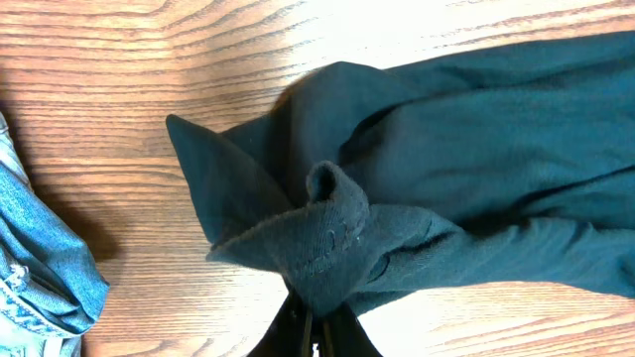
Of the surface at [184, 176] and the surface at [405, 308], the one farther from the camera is the surface at [405, 308].
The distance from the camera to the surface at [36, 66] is 21.3 centimetres.
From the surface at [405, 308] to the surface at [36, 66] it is 34.0 centimetres.
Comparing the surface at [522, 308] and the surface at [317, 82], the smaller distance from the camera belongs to the surface at [317, 82].
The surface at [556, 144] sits 25.7 centimetres from the camera.
